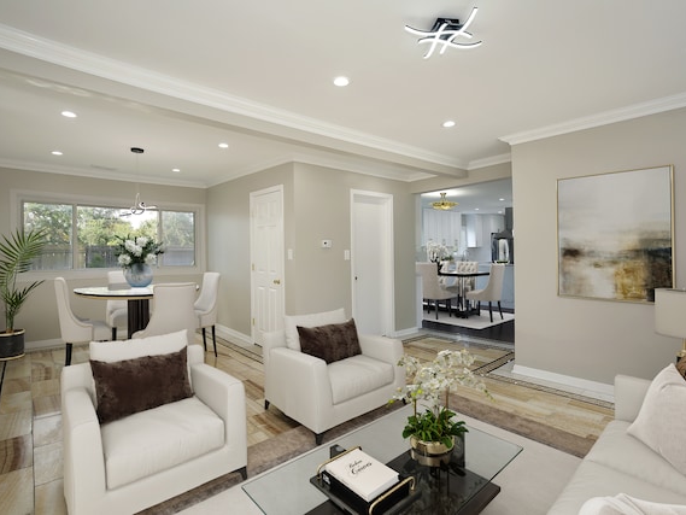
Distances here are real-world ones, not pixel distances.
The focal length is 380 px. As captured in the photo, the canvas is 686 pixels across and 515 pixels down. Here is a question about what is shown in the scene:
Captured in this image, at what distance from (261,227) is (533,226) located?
11.0 ft

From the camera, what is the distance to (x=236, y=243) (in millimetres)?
5749

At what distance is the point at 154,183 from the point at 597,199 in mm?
6016

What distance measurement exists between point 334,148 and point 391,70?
4.12ft

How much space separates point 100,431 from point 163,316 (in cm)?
215

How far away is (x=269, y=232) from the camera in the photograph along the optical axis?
197 inches

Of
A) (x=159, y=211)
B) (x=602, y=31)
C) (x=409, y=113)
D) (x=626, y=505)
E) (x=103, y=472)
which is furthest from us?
(x=159, y=211)

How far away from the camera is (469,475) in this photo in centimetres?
169

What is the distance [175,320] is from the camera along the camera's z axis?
397cm

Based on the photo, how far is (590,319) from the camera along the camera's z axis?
3.55 m

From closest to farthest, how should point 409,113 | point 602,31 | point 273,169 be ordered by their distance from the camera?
1. point 602,31
2. point 409,113
3. point 273,169

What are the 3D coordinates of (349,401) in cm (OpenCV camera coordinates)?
(4, 106, 278)

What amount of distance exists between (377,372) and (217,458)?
1.33 m

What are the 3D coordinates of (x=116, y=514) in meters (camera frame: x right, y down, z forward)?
(-1.05, 1.19, 1.75)

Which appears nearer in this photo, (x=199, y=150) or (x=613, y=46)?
(x=613, y=46)

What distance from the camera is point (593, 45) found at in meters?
2.27

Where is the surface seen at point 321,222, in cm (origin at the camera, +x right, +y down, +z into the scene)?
(-28, -44, 477)

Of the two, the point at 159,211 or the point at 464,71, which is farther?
the point at 159,211

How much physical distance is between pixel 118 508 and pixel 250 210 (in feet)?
13.4

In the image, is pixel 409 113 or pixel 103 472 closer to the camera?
pixel 103 472

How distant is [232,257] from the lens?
5.89m

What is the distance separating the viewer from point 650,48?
2.32m

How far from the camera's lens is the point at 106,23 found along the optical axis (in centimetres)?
201
